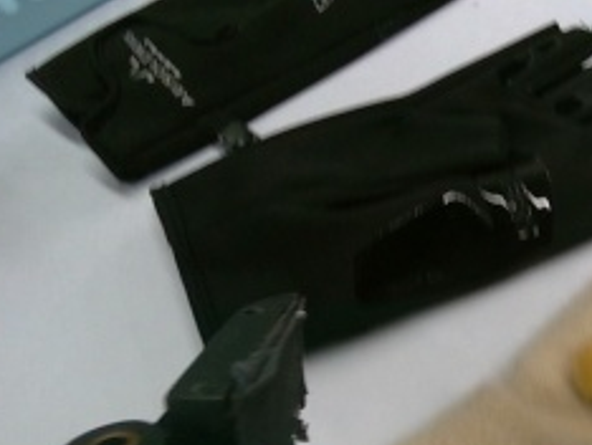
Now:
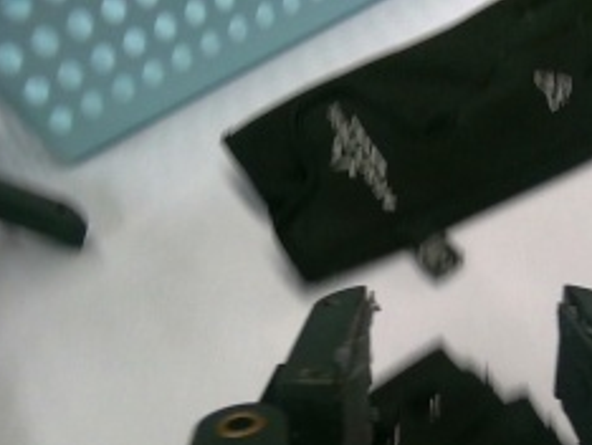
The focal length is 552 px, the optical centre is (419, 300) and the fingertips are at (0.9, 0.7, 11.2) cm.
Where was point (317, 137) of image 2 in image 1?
[115, 57]
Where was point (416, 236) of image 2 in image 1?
[217, 126]
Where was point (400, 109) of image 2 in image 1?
[187, 27]
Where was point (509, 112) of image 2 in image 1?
[284, 17]
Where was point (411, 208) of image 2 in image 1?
[209, 105]
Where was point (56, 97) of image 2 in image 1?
out of view
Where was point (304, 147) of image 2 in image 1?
[105, 66]
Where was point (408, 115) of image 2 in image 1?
[195, 30]
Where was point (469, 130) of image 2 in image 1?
[251, 36]
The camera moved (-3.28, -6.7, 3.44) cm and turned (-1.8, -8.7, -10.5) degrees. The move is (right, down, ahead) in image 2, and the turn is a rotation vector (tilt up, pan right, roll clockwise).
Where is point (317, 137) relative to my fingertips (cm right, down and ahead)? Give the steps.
In image 1: (115, 57)
Lens distortion: small
Without the rotation = (115, 57) rotated by (1.8, 8.7, 10.5) degrees = (260, 10)
Disparity in y = 10 - 137 = -127 px
Pixels from centre = 10 - 300 = -290 px
Depth = (focal length * move down - pixels from centre * move ahead) / disparity = (552 * (-6.7) - (-290) * 3.44) / (-127) = (-3698.4 - (-997.6)) / (-127) = -2700.8 / (-127) = 21.3 cm
Right of the camera = (x - centre x) * depth / focal length = (317 - 419) * 21.3 / 552 = -3.9 cm
Down from the camera = (y - centre y) * depth / focal length = (137 - 300) * 21.3 / 552 = -6.3 cm
From the fingertips = (right, down, depth) - fingertips = (-3.9, -6.3, 21.3) - (0.9, 0.7, 11.2) = (-4.8, -7.0, 10.1) cm
Between the fingers? no
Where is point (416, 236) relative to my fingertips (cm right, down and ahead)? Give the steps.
In image 1: (217, 126)
Lens distortion: small
Without the rotation = (217, 126) rotated by (1.8, 8.7, 10.5) degrees = (341, 88)
Disparity in y = 88 - 236 = -148 px
Pixels from centre = 88 - 300 = -212 px
Depth = (focal length * move down - pixels from centre * move ahead) / disparity = (552 * (-6.7) - (-212) * 3.44) / (-148) = (-3698.4 - (-729.28)) / (-148) = -2969.12 / (-148) = 20.1 cm
Right of the camera = (x - centre x) * depth / focal length = (416 - 419) * 20.1 / 552 = -0.1 cm
Down from the camera = (y - centre y) * depth / focal length = (236 - 300) * 20.1 / 552 = -2.3 cm
From the fingertips = (right, down, depth) - fingertips = (-0.1, -2.3, 20.1) - (0.9, 0.7, 11.2) = (-1.0, -3.0, 8.9) cm
Between the fingers? no
